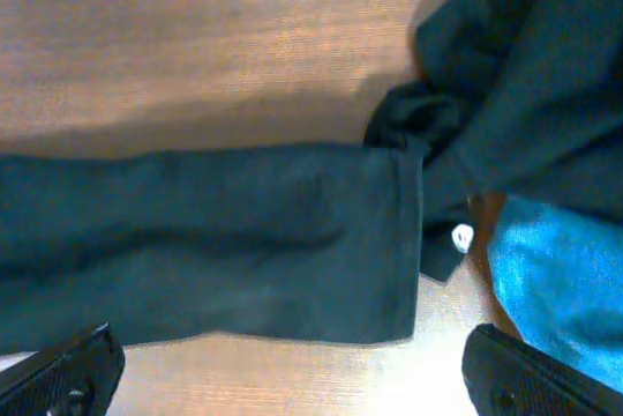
<question>Give the straight-line distance between the jeans near (571,288) and the tool tip.
Options: 0.393 metres | 0.204 metres</question>
<answer>0.204 metres</answer>
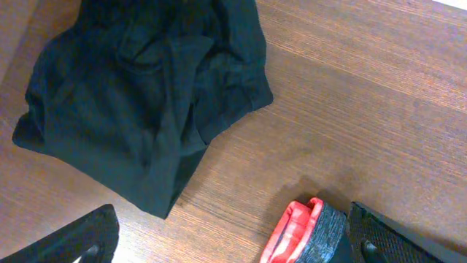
<question>Give the straight-line distance between the black garment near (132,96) and the tool tip.
Options: 0.254 metres | 0.552 metres</question>
<answer>0.254 metres</answer>
